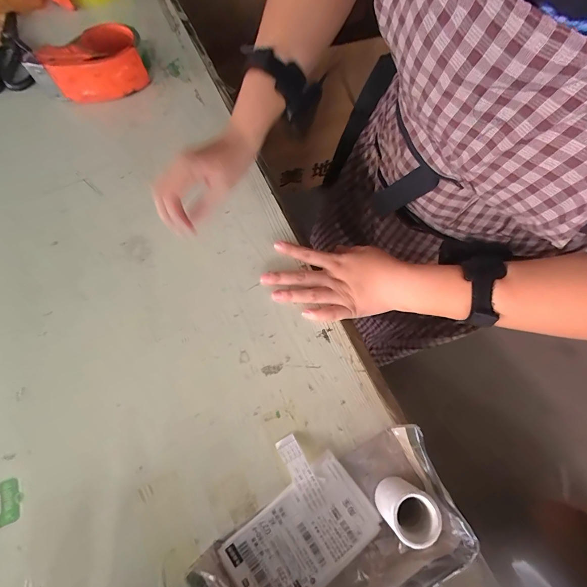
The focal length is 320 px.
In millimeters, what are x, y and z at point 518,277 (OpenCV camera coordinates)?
(213, -15, 306)

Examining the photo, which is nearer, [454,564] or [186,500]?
[454,564]

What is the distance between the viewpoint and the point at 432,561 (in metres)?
0.273

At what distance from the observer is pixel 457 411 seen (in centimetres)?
146.6

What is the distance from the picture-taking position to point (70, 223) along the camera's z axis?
0.438m

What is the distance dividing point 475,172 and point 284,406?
287 millimetres

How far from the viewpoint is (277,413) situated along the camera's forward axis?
1.153 feet

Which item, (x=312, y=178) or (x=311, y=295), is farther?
(x=312, y=178)

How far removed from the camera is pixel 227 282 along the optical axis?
0.404m

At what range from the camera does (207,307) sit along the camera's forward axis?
1.288ft

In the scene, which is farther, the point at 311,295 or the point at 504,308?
the point at 311,295

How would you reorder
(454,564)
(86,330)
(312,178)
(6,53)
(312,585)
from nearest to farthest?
(454,564)
(312,585)
(86,330)
(6,53)
(312,178)

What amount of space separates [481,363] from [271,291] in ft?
4.910

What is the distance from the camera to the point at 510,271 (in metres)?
0.314

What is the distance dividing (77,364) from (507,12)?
47.4 cm

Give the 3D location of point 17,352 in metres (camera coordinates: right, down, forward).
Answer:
(-0.327, 0.070, 0.384)

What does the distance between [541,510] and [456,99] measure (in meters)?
1.091

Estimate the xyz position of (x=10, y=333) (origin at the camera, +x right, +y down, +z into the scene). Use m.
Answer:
(-0.346, 0.048, 0.395)

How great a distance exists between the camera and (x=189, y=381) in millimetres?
360

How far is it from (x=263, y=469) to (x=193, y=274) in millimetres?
239

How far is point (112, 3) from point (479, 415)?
1.827 m

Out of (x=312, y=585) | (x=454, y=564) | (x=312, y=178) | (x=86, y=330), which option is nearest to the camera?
(x=454, y=564)

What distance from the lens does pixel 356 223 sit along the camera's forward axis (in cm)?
60.1
